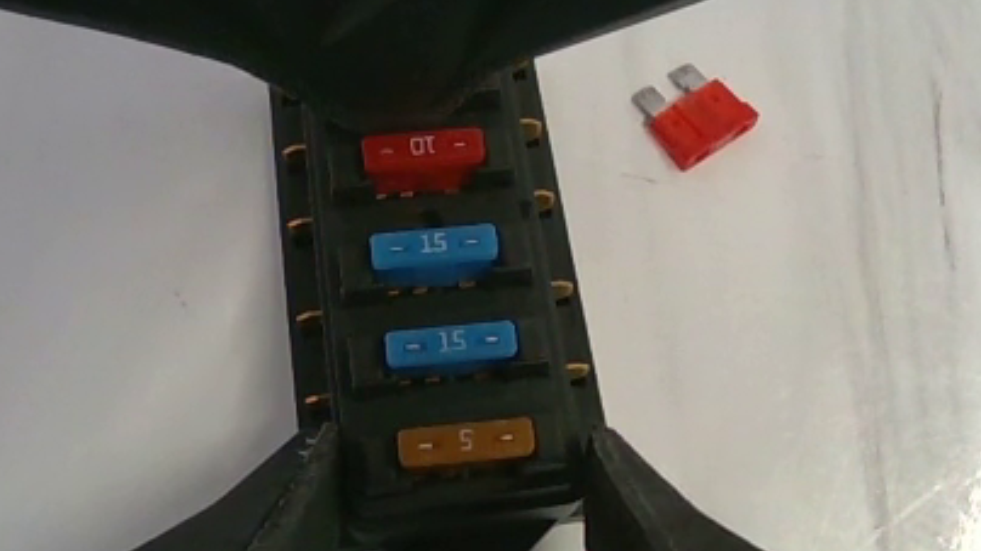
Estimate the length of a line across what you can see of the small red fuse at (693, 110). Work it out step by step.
Real span ≈ 1.8 cm
Opposite edges: (656, 134), (728, 89)
Apparent span = √((728 − 656)² + (134 − 89)²) = 85 px
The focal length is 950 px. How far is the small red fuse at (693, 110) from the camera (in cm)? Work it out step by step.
Distance from the camera = focal length × real span / apparent span = 950 × 1.8 / 85 = 20.1 cm
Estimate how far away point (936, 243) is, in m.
0.185
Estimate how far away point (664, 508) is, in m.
0.108
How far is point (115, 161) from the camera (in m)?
0.186
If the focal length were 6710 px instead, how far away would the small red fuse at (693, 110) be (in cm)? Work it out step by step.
Distance from the camera = focal length × real span / apparent span = 6710 × 1.8 / 85 = 142.1 cm
